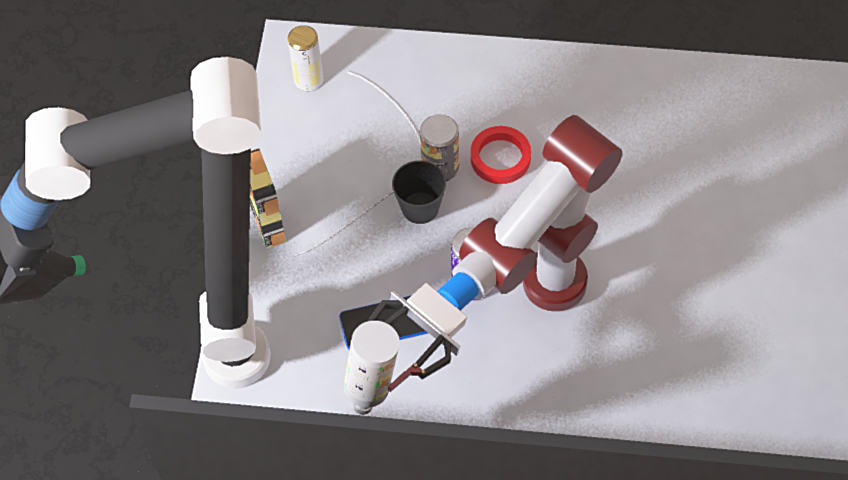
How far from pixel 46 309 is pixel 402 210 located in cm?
112.8

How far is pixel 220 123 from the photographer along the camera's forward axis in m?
2.07

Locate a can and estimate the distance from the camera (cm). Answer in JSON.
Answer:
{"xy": [305, 58], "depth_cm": 291.0}

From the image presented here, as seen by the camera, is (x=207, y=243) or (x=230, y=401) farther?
(x=230, y=401)

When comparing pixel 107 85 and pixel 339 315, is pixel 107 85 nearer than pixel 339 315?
No

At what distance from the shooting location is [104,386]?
3527 millimetres

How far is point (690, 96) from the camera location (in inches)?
117.13

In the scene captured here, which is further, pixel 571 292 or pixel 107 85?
pixel 107 85

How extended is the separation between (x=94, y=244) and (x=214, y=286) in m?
1.30

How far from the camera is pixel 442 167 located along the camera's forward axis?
2853mm

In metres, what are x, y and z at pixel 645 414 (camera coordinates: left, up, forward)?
(-0.356, -0.280, 2.674)

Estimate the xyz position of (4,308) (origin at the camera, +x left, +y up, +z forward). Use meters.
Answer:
(0.913, -0.149, 3.626)

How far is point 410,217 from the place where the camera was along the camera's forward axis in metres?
2.84

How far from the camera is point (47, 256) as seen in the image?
8.016ft

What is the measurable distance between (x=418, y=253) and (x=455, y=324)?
38.8cm

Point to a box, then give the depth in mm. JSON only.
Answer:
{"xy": [265, 202], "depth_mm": 2719}

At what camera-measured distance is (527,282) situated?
9.049 feet

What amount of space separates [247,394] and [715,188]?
2.879 ft

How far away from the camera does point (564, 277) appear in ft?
8.90
